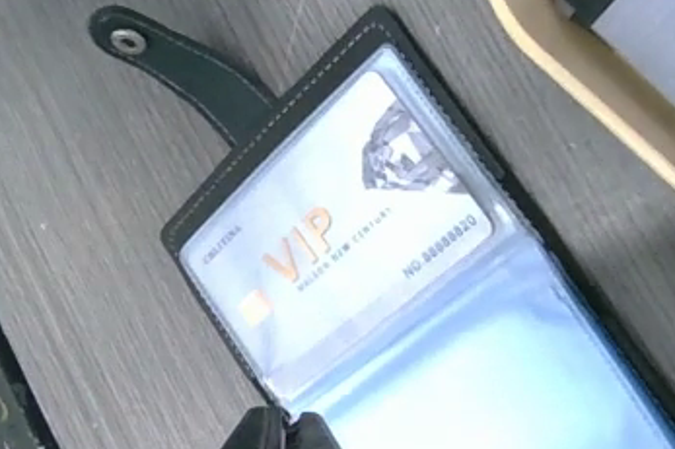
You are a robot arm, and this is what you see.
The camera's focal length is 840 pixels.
Tell me the distance between the camera and the whitish VIP card. (in cm) Just the number.

23.2

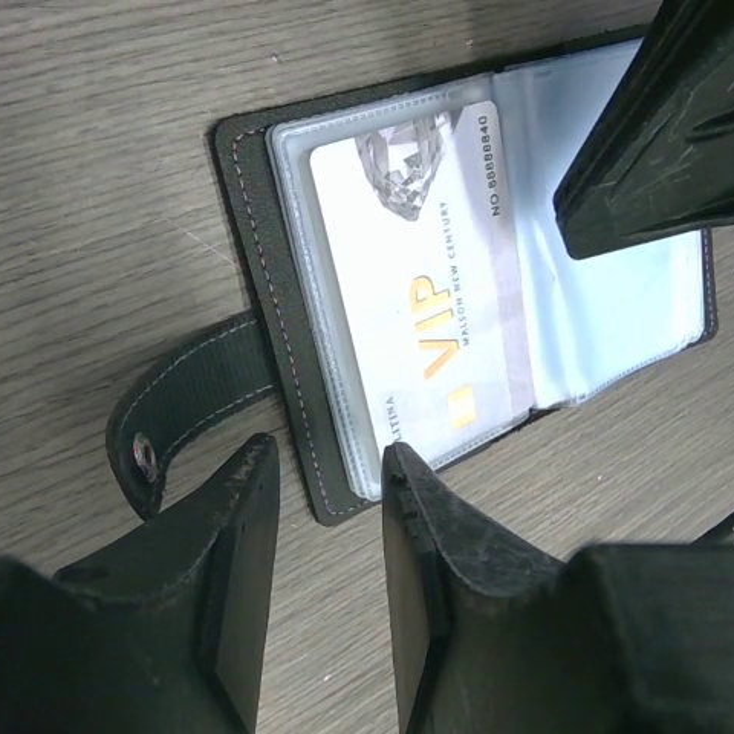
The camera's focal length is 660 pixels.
Tell me the distance between the camera and the whitish credit card. (in cm) Just the number.

15.7

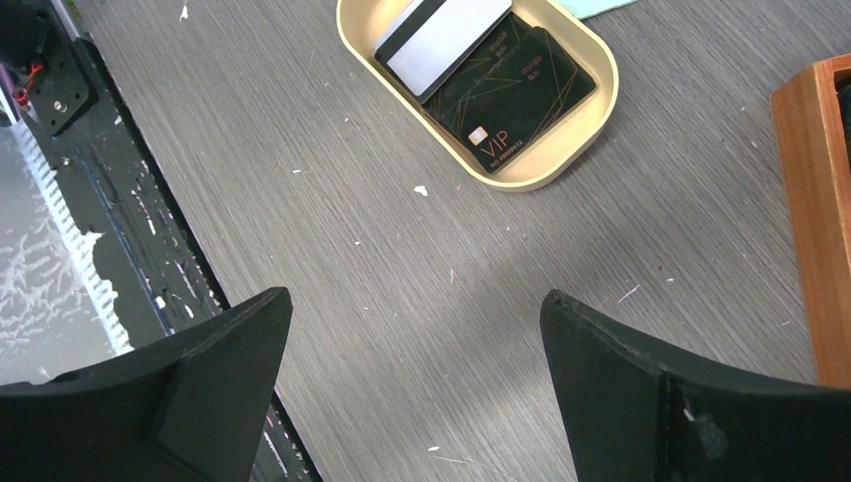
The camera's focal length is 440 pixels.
Tell me the distance between the camera and the black card near (536,84). (in cm) Just the number.

27.6

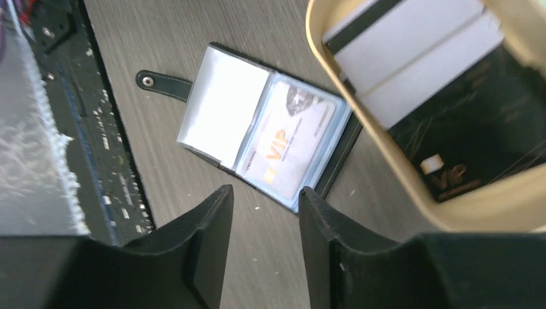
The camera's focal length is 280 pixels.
Tell me the distance between the camera and the pale VIP card. (in cm) Just the number.

22.5

